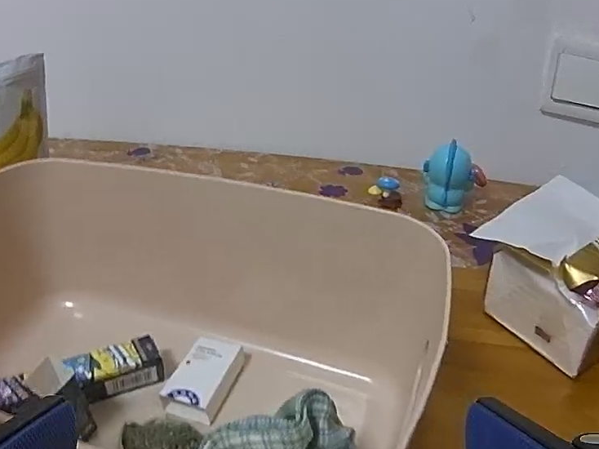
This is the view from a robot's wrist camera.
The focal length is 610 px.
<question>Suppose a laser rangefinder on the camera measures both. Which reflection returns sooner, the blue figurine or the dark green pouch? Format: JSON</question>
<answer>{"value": "the dark green pouch"}</answer>
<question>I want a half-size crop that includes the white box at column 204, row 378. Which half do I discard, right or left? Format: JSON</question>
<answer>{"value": "right"}</answer>
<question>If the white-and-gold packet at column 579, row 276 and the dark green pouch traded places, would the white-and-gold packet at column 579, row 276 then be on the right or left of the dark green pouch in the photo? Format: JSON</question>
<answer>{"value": "left"}</answer>
